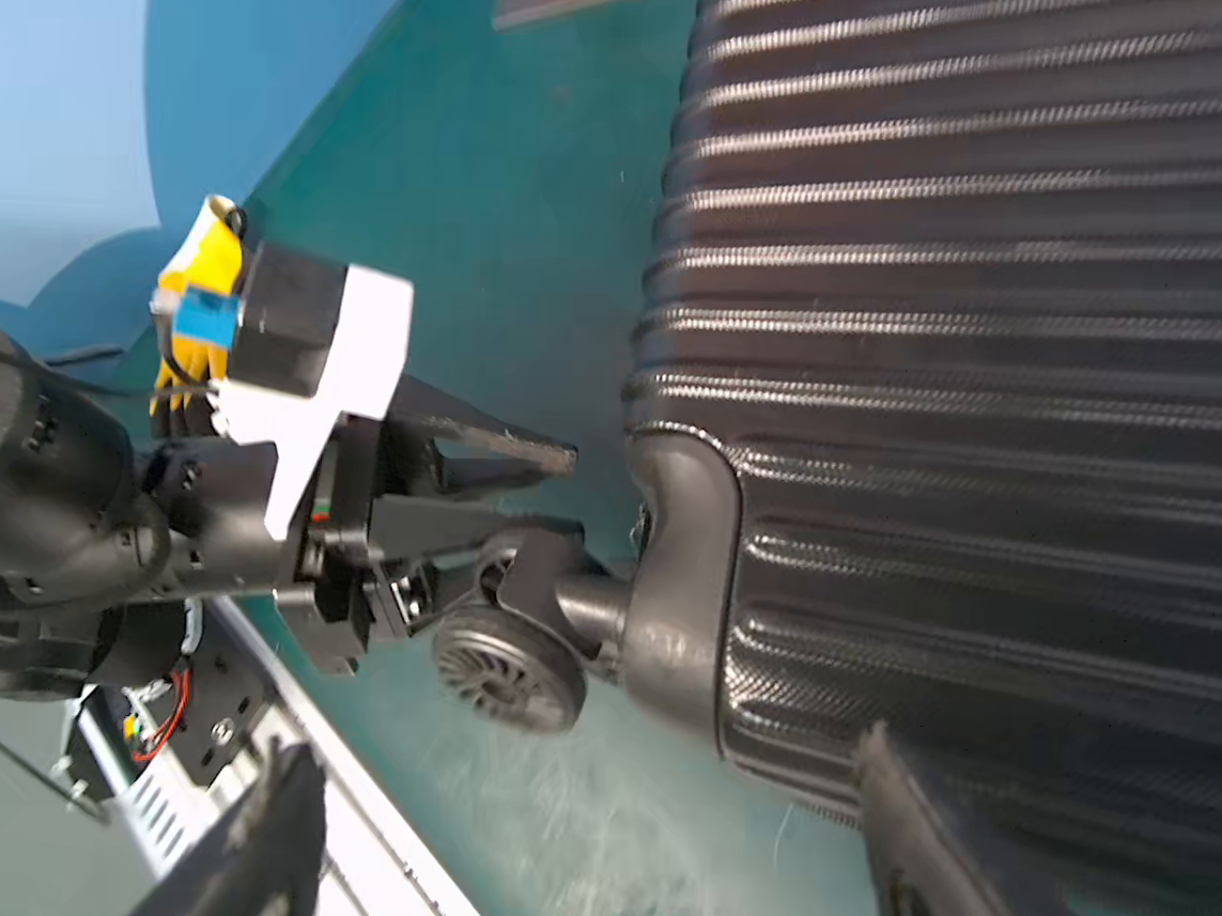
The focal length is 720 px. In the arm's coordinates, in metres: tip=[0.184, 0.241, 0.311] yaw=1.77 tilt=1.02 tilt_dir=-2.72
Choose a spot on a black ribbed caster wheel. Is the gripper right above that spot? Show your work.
Black ribbed caster wheel: pixel (506, 667)
Going straight down, the gripper lands at: (788, 837)
Gap right in the image ≈ -0.063 m
Gap up in the image ≈ 0.042 m
Image right, in the arm's axes = (cos(yaw), sin(yaw)) = (cos(1.77), sin(1.77)) = (-0.198, 0.980)
Image up, in the arm's axes = (-sin(yaw), cos(yaw)) = (-0.980, -0.198)
Move = gap right * image right + gap up * image up = -0.063 * (-0.198, 0.980) + 0.042 * (-0.980, -0.198) = (-0.029, -0.070) m
Goal = tip + move = (0.184, 0.241) + (-0.029, -0.070) = (0.155, 0.171) m
Distance to move = sqrt((-0.029)^2 + (-0.070)^2) = 0.076 m
Lined up (within 0.02 m)? 0.076 >= 0.02, so no
